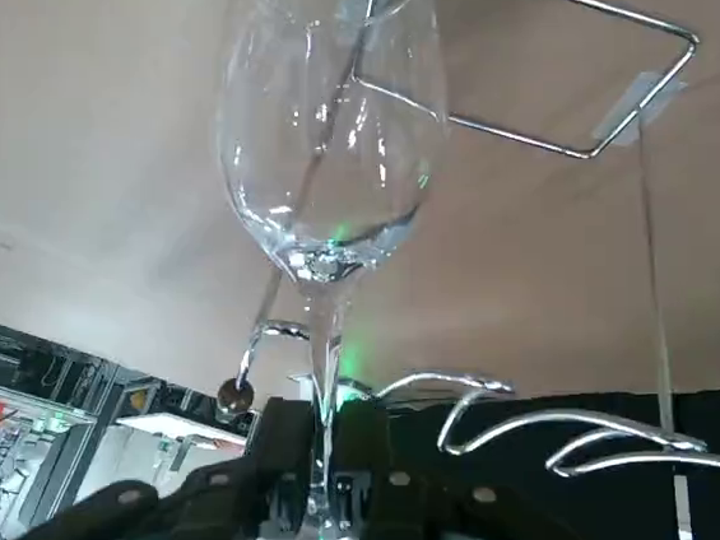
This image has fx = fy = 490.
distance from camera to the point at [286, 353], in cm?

105.0 centimeters

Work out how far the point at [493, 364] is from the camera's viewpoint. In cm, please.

85.3 centimeters

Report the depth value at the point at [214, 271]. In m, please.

0.750 meters

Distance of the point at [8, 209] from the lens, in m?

0.705 meters

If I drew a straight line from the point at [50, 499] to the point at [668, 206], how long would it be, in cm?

544.3 centimeters

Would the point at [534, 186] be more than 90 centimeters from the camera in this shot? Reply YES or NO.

NO

